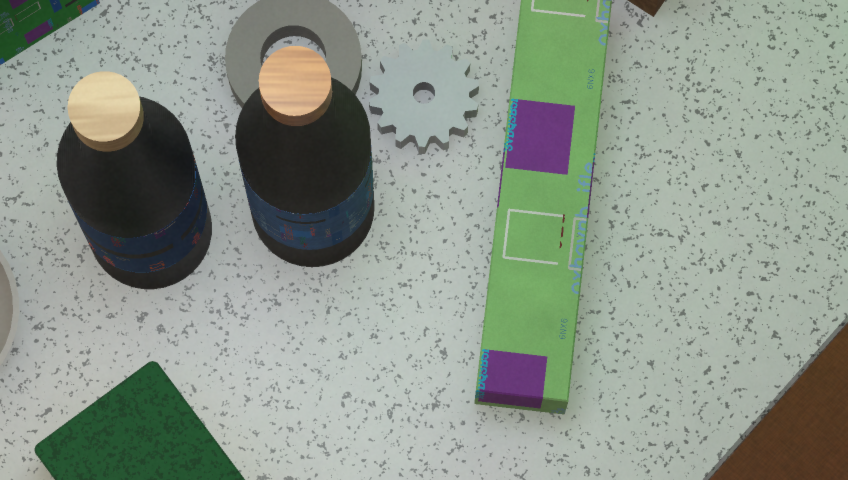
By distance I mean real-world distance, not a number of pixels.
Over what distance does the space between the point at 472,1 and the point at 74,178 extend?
10.55 inches

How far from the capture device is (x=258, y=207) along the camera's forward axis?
4.688 feet

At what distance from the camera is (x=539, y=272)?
1.473m

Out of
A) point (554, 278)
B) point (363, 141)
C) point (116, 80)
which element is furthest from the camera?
point (554, 278)

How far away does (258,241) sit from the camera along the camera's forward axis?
1.515m

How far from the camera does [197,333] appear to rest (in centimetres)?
150.5

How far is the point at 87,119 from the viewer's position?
1.289 metres

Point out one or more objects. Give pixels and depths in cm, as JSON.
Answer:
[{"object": "gear", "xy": [417, 78], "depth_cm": 151.8}, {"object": "bottle", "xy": [306, 160], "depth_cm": 134.9}]

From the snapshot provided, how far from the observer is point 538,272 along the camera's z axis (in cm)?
147.3

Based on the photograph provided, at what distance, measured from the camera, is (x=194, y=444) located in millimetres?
1456

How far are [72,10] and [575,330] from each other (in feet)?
0.961

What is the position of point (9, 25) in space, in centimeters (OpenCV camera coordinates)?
(-19.7, -10.2, 148.9)

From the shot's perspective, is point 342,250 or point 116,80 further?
point 342,250

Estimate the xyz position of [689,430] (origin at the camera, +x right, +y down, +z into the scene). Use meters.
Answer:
(0.127, 0.091, 1.495)

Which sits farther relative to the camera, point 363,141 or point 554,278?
point 554,278

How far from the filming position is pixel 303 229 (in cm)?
143.0

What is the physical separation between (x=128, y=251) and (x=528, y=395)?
0.199 metres

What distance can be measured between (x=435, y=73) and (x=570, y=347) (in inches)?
6.10
